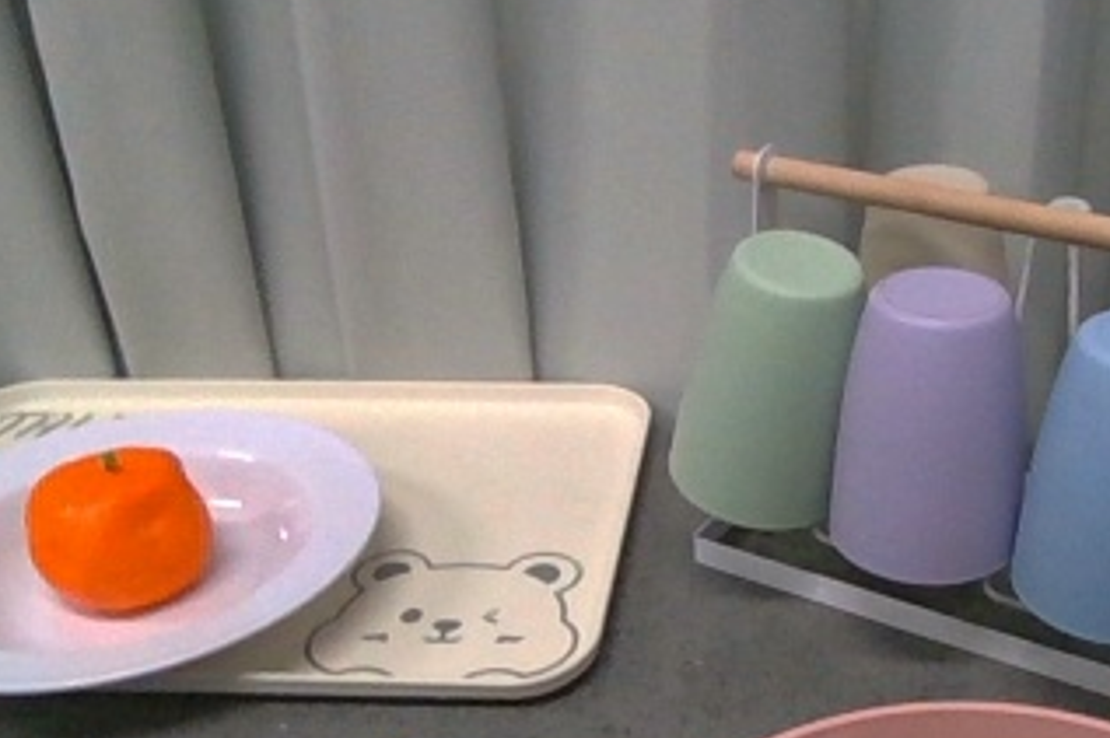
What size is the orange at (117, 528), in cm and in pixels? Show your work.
True span ≈ 6.8 cm
Edge pixels: (93, 457), (143, 606)
Span in the image = √((143 - 93)² + (606 - 457)²) = 157 px
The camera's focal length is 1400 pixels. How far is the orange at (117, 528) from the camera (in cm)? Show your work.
Depth = focal length × true span / span in the image = 1400 × 6.8 / 157 = 60.6 cm
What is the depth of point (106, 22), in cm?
66.5
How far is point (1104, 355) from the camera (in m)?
0.480
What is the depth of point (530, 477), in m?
0.723
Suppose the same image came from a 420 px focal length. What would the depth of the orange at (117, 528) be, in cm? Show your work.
Depth = focal length × true span / span in the image = 420 × 6.8 / 157 = 18.2 cm
